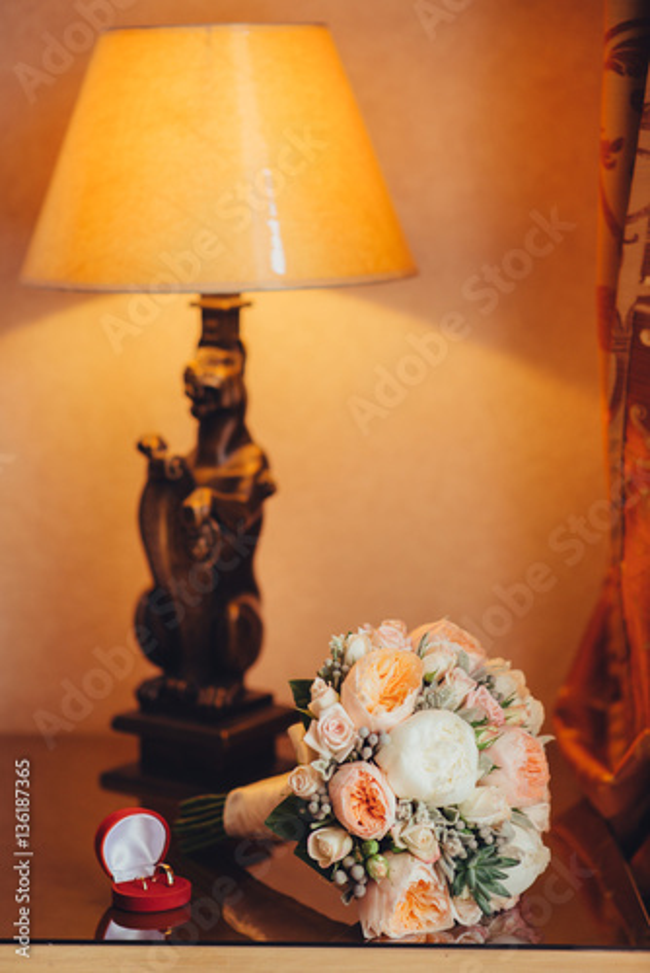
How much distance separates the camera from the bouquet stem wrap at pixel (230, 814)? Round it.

about 1.2 m

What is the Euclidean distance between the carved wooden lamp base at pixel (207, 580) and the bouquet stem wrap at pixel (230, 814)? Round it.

about 0.2 m

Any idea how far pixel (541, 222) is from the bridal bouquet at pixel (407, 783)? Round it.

about 0.6 m

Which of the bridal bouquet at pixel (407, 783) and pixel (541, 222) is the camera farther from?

pixel (541, 222)

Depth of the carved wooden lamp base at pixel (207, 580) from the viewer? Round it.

about 1.3 m

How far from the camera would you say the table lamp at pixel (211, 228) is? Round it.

about 1.2 m

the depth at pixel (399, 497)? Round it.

about 1.5 m

